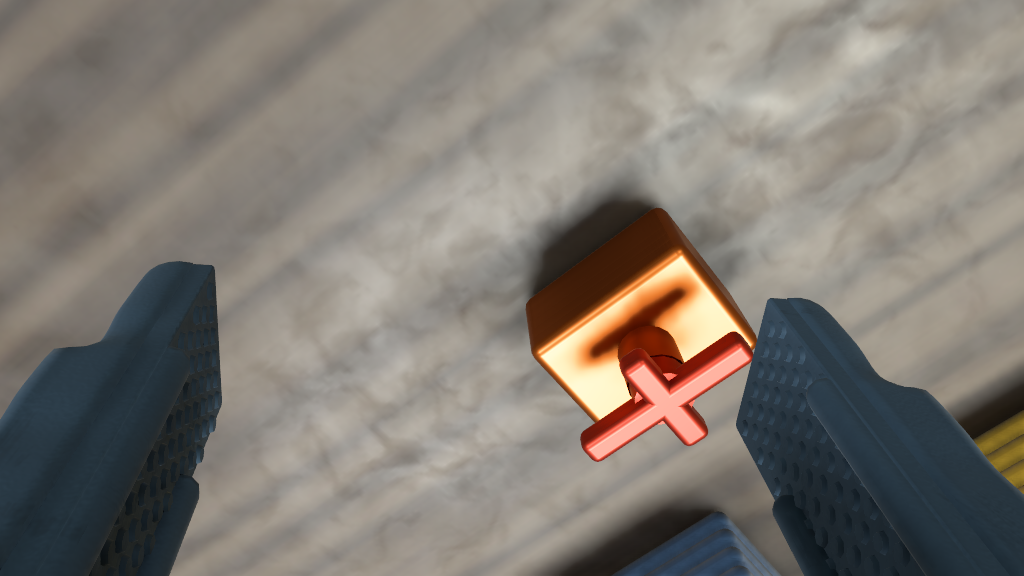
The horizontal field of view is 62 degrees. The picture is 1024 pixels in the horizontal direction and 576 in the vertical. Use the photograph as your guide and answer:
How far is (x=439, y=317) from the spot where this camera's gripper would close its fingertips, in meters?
0.334

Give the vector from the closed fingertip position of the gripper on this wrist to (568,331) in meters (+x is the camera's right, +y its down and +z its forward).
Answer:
(0.031, 0.010, 0.272)

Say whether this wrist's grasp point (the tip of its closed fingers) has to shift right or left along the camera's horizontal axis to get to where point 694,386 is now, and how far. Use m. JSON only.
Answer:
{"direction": "right", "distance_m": 0.085}

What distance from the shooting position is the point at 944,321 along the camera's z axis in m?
0.503

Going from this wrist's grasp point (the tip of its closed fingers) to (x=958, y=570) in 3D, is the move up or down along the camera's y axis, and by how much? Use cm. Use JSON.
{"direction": "down", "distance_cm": 2.0}

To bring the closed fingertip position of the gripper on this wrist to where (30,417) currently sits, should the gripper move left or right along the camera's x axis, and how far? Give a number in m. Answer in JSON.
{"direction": "left", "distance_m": 0.053}

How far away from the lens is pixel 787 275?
1.589ft

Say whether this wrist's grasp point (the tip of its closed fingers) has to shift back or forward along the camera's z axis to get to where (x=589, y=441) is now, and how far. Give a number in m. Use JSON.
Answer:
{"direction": "forward", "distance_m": 0.244}

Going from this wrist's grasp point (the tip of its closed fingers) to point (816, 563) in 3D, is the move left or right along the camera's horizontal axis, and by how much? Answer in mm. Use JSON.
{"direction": "right", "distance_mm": 48}

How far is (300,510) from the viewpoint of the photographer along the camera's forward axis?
541mm

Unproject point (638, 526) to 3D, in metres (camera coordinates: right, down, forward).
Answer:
(0.083, 0.156, 0.560)

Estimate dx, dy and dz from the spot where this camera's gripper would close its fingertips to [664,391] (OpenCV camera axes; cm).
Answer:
(7.2, 3.5, 23.1)

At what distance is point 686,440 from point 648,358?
4.7 cm

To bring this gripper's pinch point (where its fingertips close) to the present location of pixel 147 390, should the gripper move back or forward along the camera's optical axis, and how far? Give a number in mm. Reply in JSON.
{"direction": "back", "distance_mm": 45}

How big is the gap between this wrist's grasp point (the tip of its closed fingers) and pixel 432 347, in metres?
0.344

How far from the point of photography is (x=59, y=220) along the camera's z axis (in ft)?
1.473

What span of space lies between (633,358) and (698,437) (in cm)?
5.2

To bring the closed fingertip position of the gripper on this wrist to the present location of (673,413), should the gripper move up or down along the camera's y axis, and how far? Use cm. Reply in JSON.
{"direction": "down", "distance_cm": 4.6}

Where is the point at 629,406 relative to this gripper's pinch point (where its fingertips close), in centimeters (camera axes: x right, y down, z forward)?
(5.7, 4.4, 24.2)

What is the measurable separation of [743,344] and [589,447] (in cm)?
8.5
